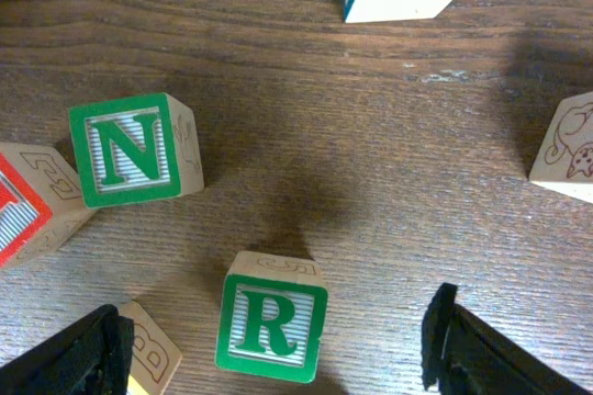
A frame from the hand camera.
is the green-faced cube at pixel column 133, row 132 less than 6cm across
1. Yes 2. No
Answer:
1.
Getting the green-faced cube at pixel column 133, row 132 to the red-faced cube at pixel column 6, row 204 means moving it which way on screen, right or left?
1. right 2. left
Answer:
2.
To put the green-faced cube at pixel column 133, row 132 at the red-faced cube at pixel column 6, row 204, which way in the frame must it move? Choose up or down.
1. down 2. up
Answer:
1.
